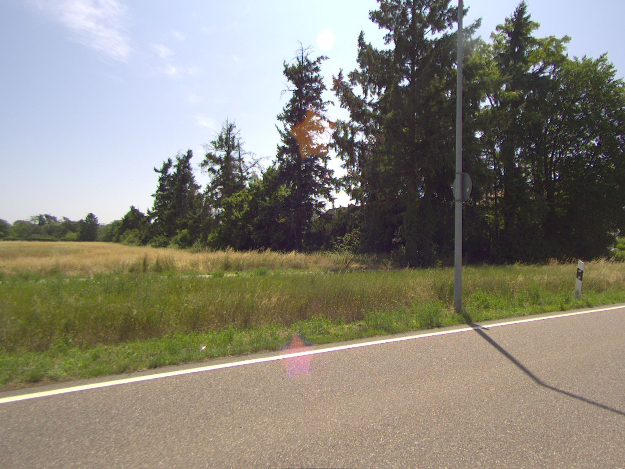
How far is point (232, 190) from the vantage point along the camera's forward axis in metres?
51.5

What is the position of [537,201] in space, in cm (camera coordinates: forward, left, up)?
(2900, -1714, 238)

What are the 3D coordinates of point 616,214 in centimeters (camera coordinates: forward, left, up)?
(2794, -2239, 140)

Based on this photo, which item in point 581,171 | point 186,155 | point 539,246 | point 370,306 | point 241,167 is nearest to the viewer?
point 370,306

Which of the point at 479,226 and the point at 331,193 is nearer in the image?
the point at 479,226

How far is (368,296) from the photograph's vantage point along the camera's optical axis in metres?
8.19

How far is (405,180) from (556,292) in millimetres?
17106

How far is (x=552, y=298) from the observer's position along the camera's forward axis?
31.0 feet

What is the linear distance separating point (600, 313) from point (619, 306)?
151 centimetres

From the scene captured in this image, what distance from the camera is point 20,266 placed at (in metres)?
16.0

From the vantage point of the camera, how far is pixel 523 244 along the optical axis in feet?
99.6

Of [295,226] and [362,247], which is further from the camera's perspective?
[295,226]

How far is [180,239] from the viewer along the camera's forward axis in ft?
210

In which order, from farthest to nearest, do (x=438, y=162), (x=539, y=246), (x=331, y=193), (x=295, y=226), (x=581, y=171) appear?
1. (x=331, y=193)
2. (x=295, y=226)
3. (x=539, y=246)
4. (x=581, y=171)
5. (x=438, y=162)

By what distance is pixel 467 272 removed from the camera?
11.9m

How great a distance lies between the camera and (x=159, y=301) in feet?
20.0

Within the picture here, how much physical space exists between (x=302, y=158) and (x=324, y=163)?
5.69m

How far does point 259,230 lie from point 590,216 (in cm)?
3038

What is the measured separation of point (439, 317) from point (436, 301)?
3.72 ft

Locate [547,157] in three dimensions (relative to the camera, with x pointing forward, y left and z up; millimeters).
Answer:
(32804, -20290, 6353)

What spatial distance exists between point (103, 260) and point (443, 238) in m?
25.2

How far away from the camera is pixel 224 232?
41.1 metres

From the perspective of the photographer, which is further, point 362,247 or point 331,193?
point 331,193
